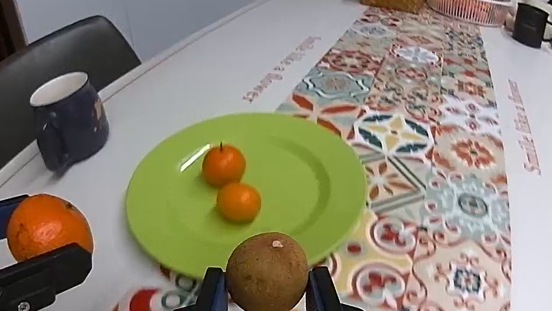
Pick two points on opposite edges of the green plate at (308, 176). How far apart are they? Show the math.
Physical size ≈ 21.8 cm
Opposite edges: (126, 208), (365, 176)
Size in pixels = √((365 − 126)² + (208 − 176)²) = 241 px
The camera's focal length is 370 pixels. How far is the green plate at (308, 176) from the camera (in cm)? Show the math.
Distance from the camera = focal length × physical size / size in pixels = 370 × 21.8 / 241 = 33.5 cm
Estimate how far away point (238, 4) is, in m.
1.65
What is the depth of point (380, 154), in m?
0.38
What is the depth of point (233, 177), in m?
0.33
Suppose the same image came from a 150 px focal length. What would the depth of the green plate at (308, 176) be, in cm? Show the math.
Distance from the camera = focal length × physical size / size in pixels = 150 × 21.8 / 241 = 13.6 cm
